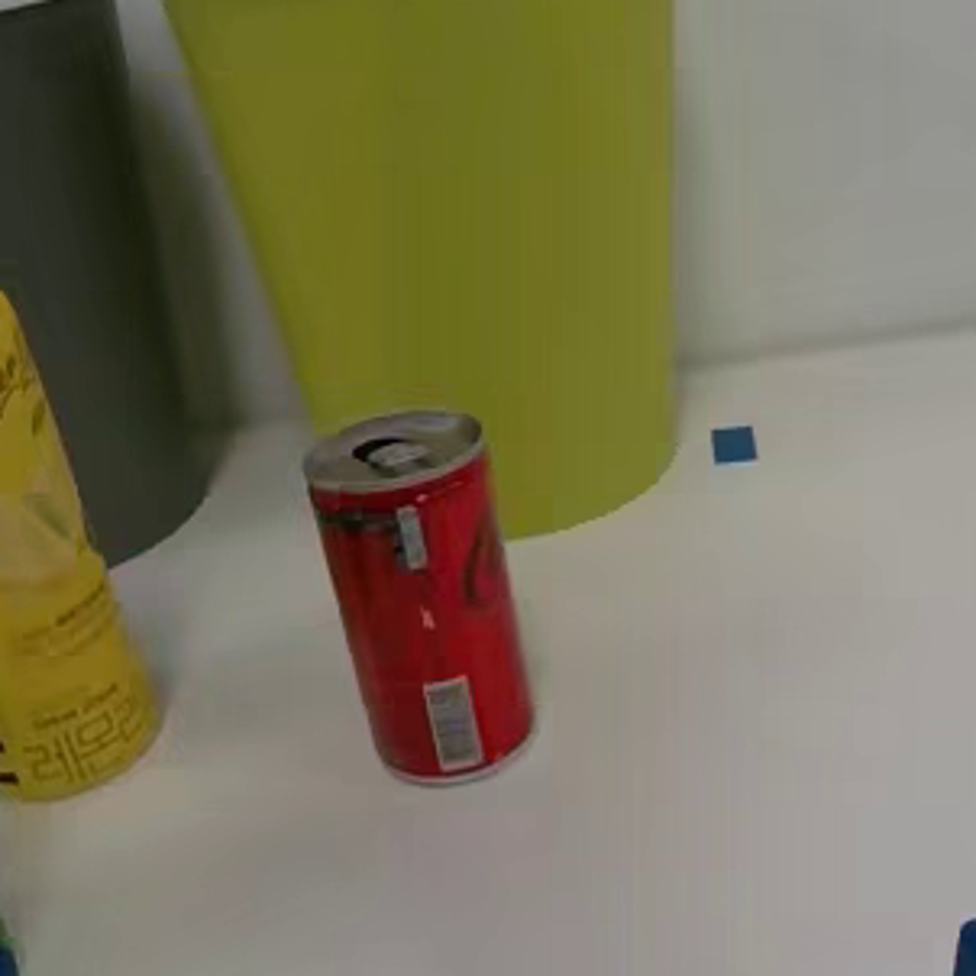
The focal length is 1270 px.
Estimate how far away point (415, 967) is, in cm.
33.0
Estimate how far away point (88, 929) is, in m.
0.36
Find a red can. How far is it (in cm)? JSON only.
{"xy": [421, 596], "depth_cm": 35.6}
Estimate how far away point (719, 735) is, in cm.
39.3
